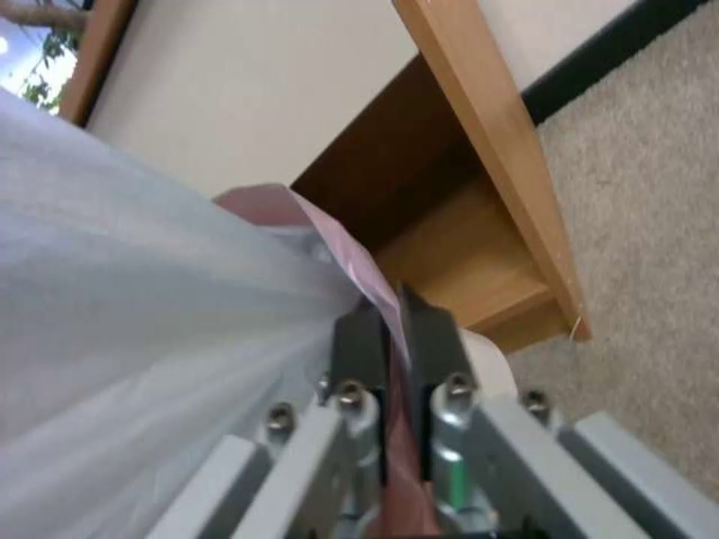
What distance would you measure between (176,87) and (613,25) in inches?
23.64

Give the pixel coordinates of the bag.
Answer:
(353, 258)

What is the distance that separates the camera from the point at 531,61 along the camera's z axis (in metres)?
0.583

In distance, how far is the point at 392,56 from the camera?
267mm

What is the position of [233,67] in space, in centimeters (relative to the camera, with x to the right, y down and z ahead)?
(-9.9, -12.1, 28.4)

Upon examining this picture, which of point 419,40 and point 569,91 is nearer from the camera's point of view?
point 419,40

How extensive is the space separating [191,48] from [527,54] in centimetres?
51.4

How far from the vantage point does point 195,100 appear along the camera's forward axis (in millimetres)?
304

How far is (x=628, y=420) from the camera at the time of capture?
13.28 inches

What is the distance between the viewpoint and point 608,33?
1.778 ft

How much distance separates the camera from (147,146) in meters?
0.334

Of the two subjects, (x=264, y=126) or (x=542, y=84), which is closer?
(x=264, y=126)

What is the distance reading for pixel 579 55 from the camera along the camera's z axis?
1.845ft

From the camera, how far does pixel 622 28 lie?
53.7 cm

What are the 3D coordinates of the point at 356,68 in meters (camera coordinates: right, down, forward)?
(-0.002, -0.116, 0.275)

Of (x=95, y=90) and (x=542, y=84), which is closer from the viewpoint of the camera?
(x=95, y=90)

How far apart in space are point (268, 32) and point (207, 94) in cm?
7.0

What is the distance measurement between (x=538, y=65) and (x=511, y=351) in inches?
14.50
